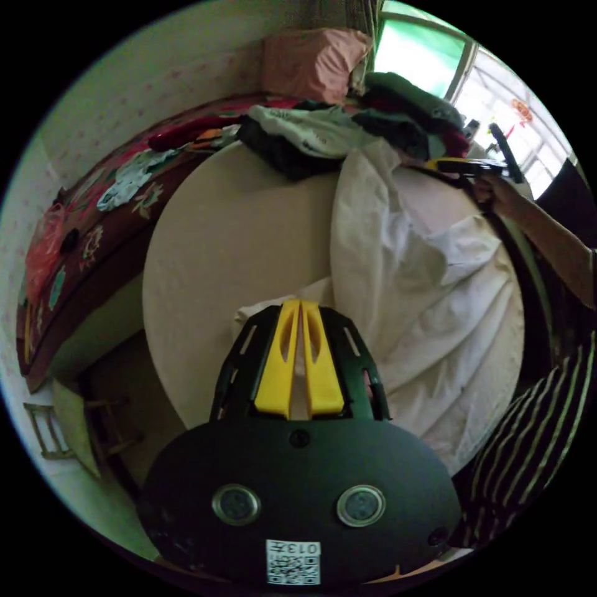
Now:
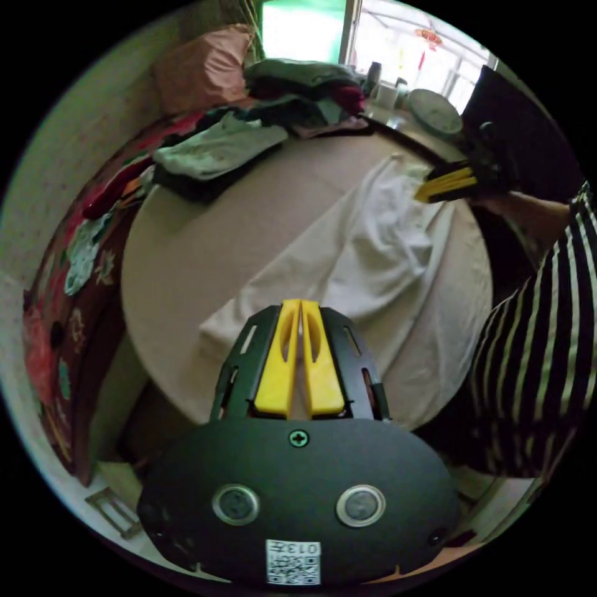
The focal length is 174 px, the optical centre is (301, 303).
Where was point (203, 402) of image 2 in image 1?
[198, 404]
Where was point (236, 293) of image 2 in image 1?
[296, 290]
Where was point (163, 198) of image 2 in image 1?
[240, 156]
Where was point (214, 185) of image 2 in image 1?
[308, 163]
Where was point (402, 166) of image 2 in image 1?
[480, 230]
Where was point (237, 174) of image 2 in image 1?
[331, 166]
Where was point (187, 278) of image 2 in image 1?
[239, 248]
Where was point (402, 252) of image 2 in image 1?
[469, 317]
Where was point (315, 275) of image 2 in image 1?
[390, 308]
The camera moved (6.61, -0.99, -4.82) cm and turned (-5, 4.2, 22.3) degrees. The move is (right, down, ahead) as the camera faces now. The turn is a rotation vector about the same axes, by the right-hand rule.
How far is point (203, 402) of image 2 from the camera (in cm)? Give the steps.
In image 1: (198, 404)
Lens distortion: too large to triangulate
Depth ≈ 20.2 cm
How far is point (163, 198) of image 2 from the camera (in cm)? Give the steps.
In image 1: (240, 156)
Lens distortion: too large to triangulate
Depth ≈ 29.7 cm
